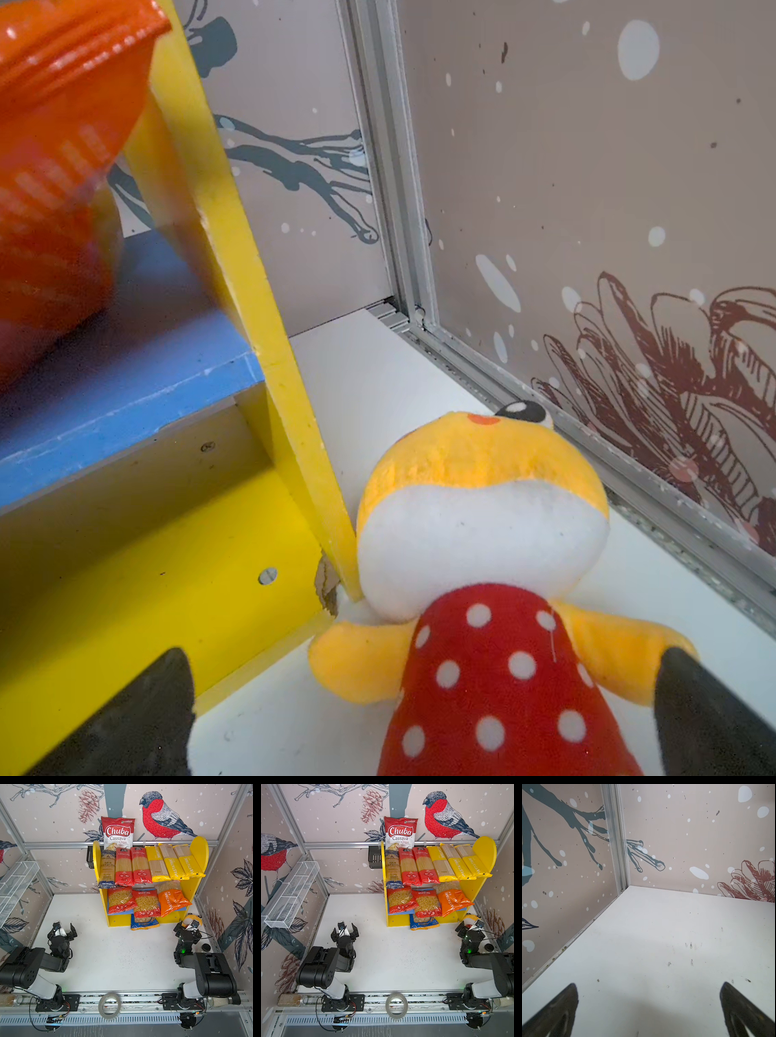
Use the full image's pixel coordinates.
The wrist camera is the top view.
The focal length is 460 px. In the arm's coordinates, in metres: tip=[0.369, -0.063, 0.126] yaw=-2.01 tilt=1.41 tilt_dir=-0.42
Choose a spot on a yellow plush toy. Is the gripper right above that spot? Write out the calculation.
Yellow plush toy: pixel (481, 527)
Spot straight below the gripper: (444, 775)
Offset right in the image ≈ 0.017 m
Offset up in the image ≈ 0.067 m
Image right, in the arm's axes = (cos(yaw), sin(yaw)) = (cos(-2.01), sin(-2.01)) = (-0.425, -0.905)
Image up, in the arm's axes = (-sin(yaw), cos(yaw)) = (0.905, -0.425)
Move = offset right × image right + offset up × image up = 0.017 × (-0.425, -0.905) + 0.067 × (0.905, -0.425) = (0.053, -0.044) m
New position = tip + move = (0.369, -0.063) + (0.053, -0.044) = (0.422, -0.107) m
Length of the move = √(0.053² + (-0.044)²) = 0.069 m
Lined up (within 0.02 m)? 0.069 ≥ 0.02, so no
